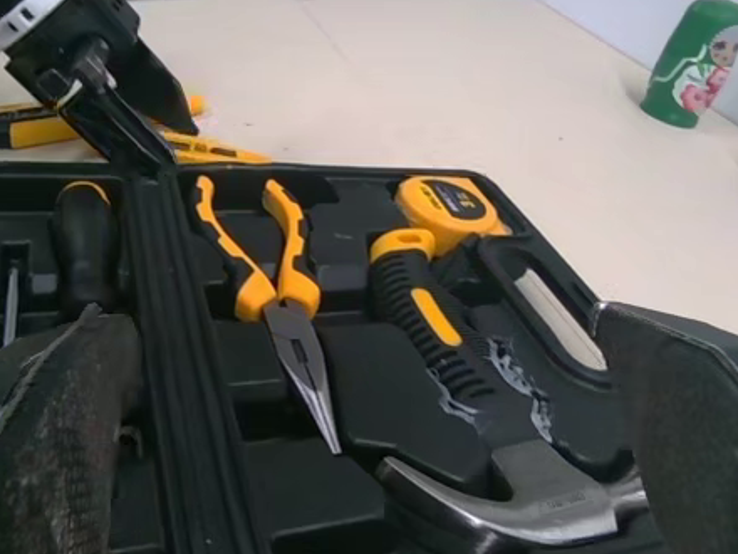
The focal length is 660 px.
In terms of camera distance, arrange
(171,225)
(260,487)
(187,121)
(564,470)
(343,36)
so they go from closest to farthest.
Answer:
(260,487) → (564,470) → (171,225) → (187,121) → (343,36)

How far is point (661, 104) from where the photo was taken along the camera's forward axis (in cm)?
63.1

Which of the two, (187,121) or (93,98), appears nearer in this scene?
(93,98)

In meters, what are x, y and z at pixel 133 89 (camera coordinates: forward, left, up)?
(0.347, 0.128, 0.101)

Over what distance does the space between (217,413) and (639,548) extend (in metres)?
0.14

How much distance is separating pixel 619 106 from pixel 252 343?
524 mm

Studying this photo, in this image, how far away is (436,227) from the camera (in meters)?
0.32

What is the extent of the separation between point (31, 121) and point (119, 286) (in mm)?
154

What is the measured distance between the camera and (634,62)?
2.526 feet

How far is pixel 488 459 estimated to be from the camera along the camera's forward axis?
0.23m

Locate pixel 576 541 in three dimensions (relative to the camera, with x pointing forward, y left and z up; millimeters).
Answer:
(208, -63, -81)

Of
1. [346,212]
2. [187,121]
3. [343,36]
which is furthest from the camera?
[343,36]

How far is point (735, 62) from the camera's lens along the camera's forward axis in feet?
2.21

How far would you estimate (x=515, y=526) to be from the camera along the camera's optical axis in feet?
0.67

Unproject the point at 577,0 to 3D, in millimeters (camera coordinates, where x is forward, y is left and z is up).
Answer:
(849, -265, 352)

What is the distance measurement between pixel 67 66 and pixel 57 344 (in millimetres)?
264

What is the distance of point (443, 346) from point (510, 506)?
68 mm

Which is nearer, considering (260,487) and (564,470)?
(260,487)

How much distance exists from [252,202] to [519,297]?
0.14 metres

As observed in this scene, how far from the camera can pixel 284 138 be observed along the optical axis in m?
0.42

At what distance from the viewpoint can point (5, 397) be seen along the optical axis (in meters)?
0.07

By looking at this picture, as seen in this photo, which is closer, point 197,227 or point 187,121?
point 197,227

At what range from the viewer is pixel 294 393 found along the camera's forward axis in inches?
9.07
